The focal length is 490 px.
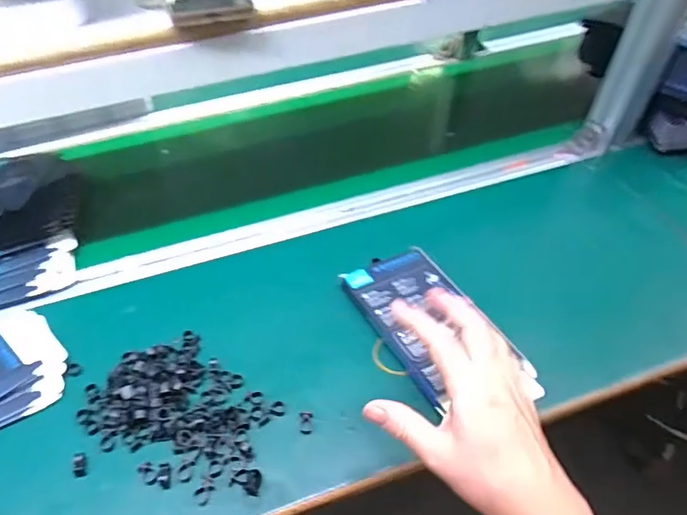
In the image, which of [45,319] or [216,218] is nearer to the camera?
[45,319]

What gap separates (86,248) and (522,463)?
1.615 feet

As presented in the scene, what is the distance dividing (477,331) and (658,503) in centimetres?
104.0

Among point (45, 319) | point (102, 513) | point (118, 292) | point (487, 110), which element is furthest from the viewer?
point (487, 110)

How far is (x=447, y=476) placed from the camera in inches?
11.95

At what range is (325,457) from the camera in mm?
379

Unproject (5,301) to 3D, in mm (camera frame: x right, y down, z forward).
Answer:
(-359, 46, 473)

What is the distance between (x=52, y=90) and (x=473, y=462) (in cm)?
44.6

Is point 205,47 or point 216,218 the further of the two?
point 216,218

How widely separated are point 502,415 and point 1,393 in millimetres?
411

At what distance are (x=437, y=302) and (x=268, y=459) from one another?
0.181m

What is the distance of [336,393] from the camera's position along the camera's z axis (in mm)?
426

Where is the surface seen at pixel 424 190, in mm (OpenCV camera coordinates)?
(98, -81, 638)

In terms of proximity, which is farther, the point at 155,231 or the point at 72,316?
the point at 155,231

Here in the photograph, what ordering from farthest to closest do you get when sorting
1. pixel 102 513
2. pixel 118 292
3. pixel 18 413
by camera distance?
pixel 118 292, pixel 18 413, pixel 102 513

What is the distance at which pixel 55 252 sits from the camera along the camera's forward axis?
1.712 feet

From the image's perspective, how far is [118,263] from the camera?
0.534 m

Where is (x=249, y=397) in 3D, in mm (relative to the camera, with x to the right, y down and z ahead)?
(-84, 124, 412)

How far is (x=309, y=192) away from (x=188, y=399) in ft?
1.058

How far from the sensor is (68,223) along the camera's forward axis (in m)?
0.542

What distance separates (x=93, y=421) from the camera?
1.269ft

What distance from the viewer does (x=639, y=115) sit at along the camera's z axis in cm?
67.4

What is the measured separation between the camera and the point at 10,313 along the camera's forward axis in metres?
0.460
